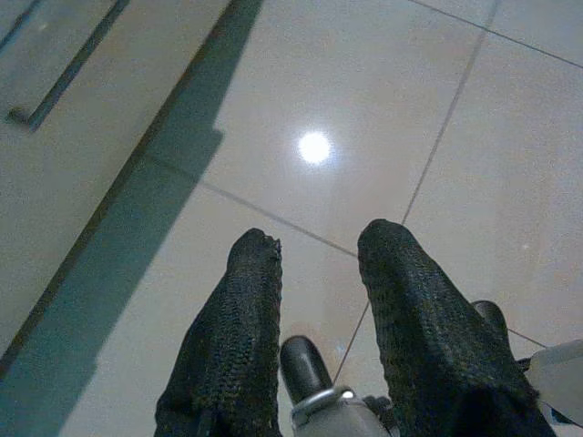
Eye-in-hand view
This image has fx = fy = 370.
> how far behind the spot at pixel (81, 66), depth-wise, is the spot at pixel (355, 101) (cm)? Just the number.
35.1
> Guess how far the spot at pixel (522, 285) is from the lens. Answer in cm. Just the number.
66.9
> Under 30 centimetres from the camera, the spot at pixel (226, 175)? Write 1 for yes and 0 for no.
0
